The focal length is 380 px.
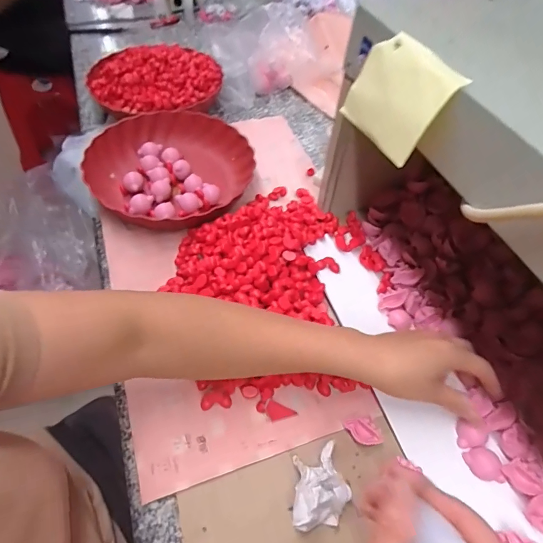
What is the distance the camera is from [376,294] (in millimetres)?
464

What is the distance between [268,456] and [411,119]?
325 mm

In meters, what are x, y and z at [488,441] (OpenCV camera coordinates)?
(0.212, 0.166, 0.369)

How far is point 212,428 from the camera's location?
14.92 inches

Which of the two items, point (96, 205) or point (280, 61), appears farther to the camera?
point (280, 61)

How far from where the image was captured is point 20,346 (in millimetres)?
242

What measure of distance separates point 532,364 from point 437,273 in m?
0.14

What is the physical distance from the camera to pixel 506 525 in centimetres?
33.4

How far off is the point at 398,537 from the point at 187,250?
38.1cm

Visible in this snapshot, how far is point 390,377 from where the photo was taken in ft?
1.09

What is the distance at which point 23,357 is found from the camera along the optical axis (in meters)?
0.25

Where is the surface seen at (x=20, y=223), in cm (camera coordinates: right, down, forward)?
(-82.4, -15.7, 122.6)

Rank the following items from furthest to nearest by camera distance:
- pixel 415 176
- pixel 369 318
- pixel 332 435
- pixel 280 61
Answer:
pixel 280 61
pixel 415 176
pixel 369 318
pixel 332 435

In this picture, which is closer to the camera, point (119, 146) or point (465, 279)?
point (465, 279)

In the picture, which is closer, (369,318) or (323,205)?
(369,318)

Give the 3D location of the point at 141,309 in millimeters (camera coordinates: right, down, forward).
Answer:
(-106, 31, 305)

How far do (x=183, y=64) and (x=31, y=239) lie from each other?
0.83 metres

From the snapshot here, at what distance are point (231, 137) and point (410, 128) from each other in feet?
1.25

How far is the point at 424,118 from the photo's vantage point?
0.28m

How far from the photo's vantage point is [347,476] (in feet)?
1.19

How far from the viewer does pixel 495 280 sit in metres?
0.45

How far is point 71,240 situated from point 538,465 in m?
1.21

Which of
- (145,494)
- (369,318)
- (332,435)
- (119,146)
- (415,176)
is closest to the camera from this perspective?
(145,494)
